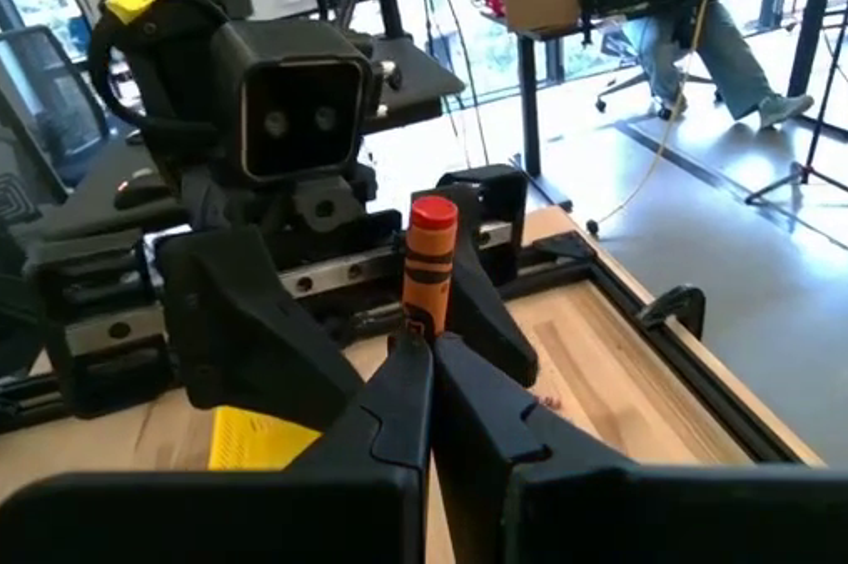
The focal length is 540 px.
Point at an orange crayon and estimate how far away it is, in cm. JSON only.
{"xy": [433, 214], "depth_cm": 9.2}
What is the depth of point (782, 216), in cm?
213.5
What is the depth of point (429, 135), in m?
3.37
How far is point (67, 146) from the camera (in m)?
2.63
